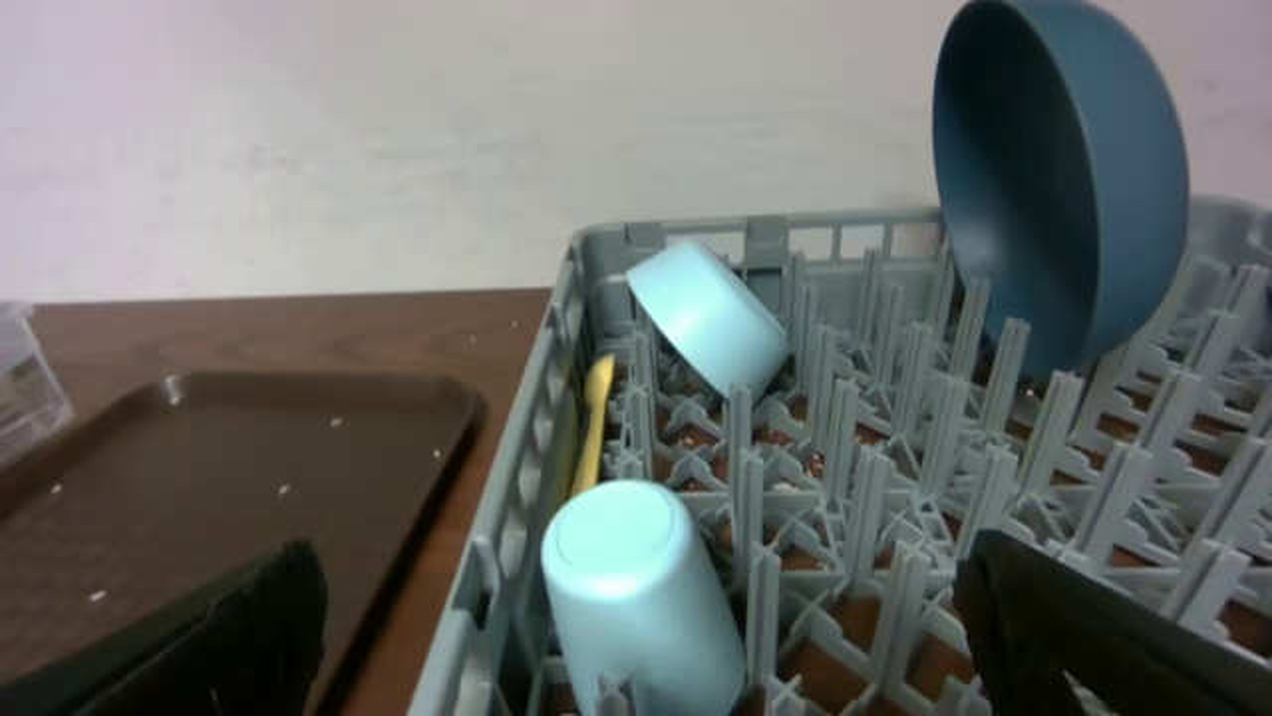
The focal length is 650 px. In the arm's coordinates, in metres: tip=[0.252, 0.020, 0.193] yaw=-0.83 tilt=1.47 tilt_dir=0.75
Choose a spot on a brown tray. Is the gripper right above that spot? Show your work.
Brown tray: at (231, 464)
Going straight down, the gripper lands: below the image
Error right in the image ≈ -0.300 m
Error up in the image ≈ 0.281 m
Image right, in the arm's axes = (cos(yaw), sin(yaw)) = (cos(-0.83), sin(-0.83)) = (0.675, -0.738)
Image up, in the arm's axes = (-sin(yaw), cos(yaw)) = (0.738, 0.675)
Move = error right × image right + error up × image up = -0.300 × (0.675, -0.738) + 0.281 × (0.738, 0.675) = (0.005, 0.411) m
Goal = tip + move = (0.252, 0.020) + (0.005, 0.411) = (0.257, 0.431) m
Distance to move = √(0.005² + 0.411²) = 0.411 m
Lined up (within 0.02 m)? 0.411 ≥ 0.02, so no
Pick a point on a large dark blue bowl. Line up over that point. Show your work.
Large dark blue bowl: at (1054, 209)
Going straight down, the gripper lands: below the image
Error right in the image ≈ 0.240 m
Error up in the image ≈ 0.304 m
Image right, in the arm's axes = (cos(yaw), sin(yaw)) = (cos(-0.83), sin(-0.83)) = (0.675, -0.738)
Image up, in the arm's axes = (-sin(yaw), cos(yaw)) = (0.738, 0.675)
Move = error right × image right + error up × image up = 0.240 × (0.675, -0.738) + 0.304 × (0.738, 0.675) = (0.386, 0.028) m
Goal = tip + move = (0.252, 0.020) + (0.386, 0.028) = (0.638, 0.048) m
Distance to move = √(0.386² + 0.028²) = 0.387 m
Lined up to begin with (within 0.02 m)? 0.387 ≥ 0.02, so no
